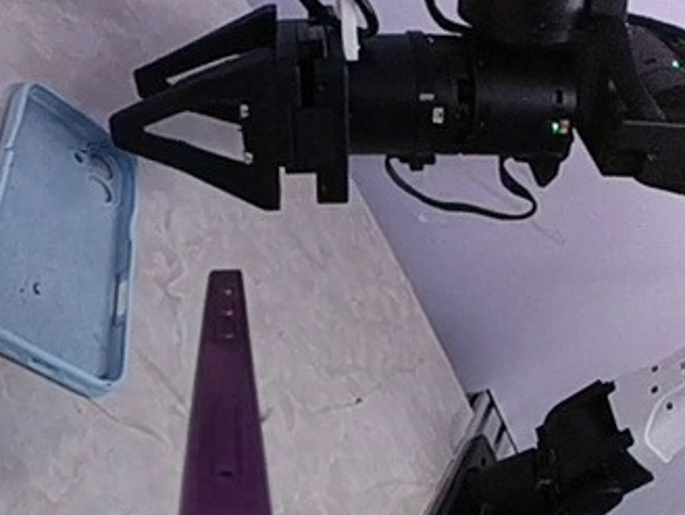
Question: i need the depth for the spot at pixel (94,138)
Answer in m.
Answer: around 0.363 m

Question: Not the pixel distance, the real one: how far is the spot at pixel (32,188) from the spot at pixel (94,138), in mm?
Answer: around 68 mm

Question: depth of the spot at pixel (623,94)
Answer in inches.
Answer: around 11.9 in

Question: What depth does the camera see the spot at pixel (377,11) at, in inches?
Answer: around 30.3 in

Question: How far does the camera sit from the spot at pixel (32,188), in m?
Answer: around 0.303 m

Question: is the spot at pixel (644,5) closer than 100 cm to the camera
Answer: yes

